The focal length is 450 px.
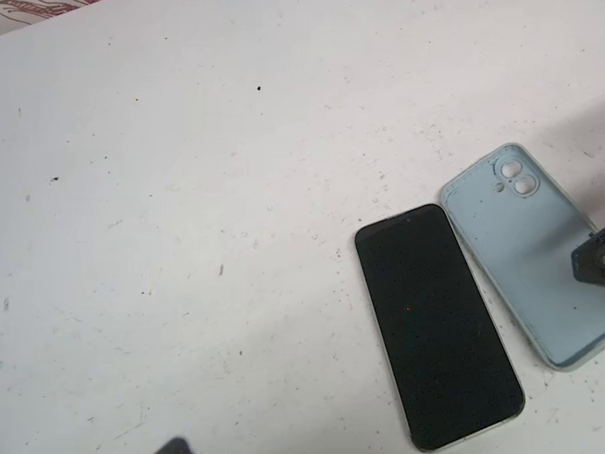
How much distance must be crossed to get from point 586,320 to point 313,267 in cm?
19.0

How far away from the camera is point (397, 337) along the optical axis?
283mm

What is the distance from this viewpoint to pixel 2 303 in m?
0.395

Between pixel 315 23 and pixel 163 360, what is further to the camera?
pixel 315 23

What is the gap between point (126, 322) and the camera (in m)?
0.356

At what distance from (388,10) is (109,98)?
11.62 inches

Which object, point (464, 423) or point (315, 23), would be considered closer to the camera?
point (464, 423)

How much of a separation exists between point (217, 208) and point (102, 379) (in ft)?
0.433

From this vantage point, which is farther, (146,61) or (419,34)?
(146,61)

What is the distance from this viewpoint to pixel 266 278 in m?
0.342

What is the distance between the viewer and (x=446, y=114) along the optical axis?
373mm

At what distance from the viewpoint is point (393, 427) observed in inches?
10.44

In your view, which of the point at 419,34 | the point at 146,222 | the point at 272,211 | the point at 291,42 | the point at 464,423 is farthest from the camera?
the point at 291,42

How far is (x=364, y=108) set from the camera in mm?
403

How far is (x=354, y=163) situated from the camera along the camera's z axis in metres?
0.373

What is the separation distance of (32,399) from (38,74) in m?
0.342

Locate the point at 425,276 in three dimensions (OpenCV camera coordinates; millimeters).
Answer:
(86, 32, 298)

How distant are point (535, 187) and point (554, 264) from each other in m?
0.063

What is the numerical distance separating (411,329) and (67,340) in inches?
9.38

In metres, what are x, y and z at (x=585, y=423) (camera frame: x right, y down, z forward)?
(0.162, 0.107, 0.231)

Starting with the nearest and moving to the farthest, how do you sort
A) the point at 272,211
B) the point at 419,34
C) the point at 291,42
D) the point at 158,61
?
the point at 272,211, the point at 419,34, the point at 291,42, the point at 158,61

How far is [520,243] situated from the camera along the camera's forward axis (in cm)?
29.4

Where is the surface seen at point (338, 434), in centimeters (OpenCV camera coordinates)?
(2.4, 11.4, 27.3)
